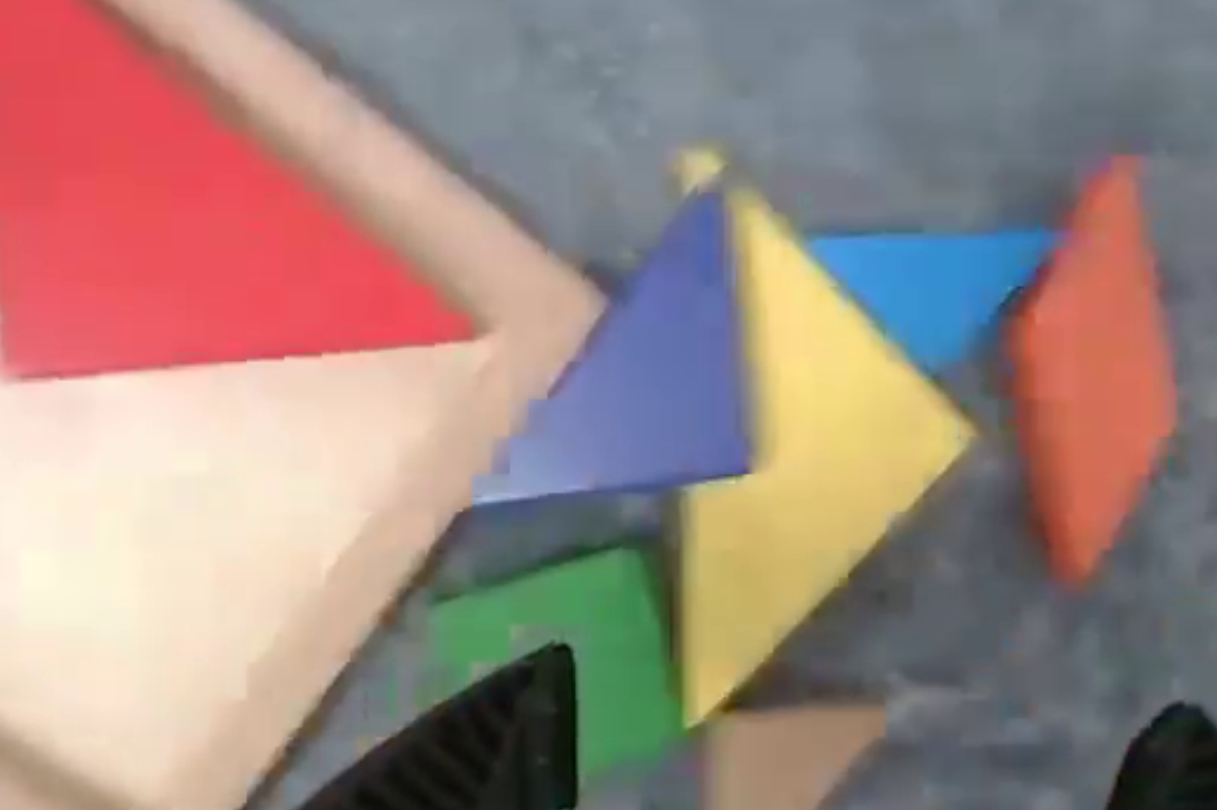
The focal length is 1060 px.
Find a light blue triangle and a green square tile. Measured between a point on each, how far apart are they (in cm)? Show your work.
Light blue triangle: pixel (933, 289), depth ≈ 18.3 cm
Green square tile: pixel (593, 604), depth ≈ 17.6 cm
Offset in the image plane ≈ 7.9 cm
Depth offset = 18.3 − 17.6 = 0.7 cm
Total distance = √(offset in the image plane² + depth offset²) = √(7.9² + 0.7²) = 7.9 cm
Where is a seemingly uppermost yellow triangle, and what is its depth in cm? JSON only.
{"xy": [854, 430], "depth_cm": 18.1}
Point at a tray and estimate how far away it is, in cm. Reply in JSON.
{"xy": [130, 569], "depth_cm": 16.8}
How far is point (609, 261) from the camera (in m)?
0.179
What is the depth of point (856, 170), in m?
0.186
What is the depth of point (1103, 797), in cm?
20.3
